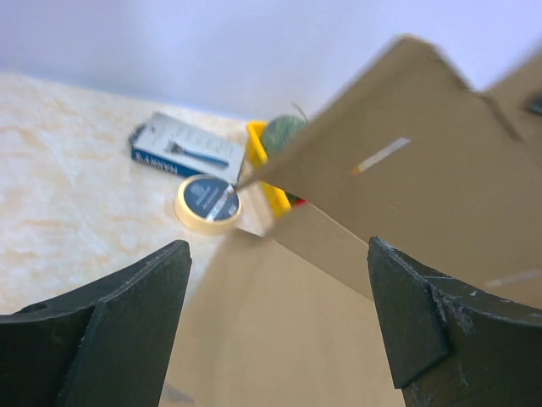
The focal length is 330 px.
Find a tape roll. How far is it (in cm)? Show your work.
Pixel: (207, 205)
Opposite edges: (177, 195), (239, 215)
Span in the image = √((239 - 177)² + (215 - 195)²) = 65 px
True span ≈ 10.6 cm
Distance from the camera = focal length × true span / span in the image = 330 × 10.6 / 65 = 53.8 cm
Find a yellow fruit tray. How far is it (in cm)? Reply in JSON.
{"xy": [277, 199], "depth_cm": 61.1}
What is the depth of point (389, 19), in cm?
67.9
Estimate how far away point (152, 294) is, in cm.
10.6
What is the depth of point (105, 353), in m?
0.078
